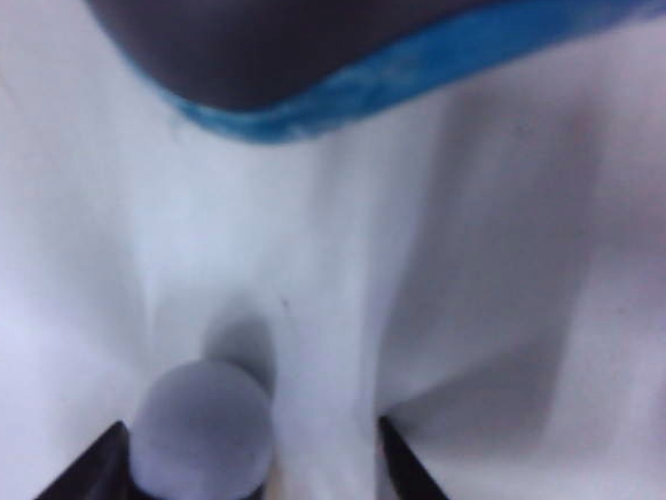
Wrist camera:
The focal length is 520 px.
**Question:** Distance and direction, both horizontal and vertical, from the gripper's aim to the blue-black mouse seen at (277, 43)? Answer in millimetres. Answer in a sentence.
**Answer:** That's 5 mm to the right and 65 mm up.

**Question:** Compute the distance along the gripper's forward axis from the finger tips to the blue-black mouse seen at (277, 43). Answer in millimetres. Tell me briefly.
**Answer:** 15 mm more.

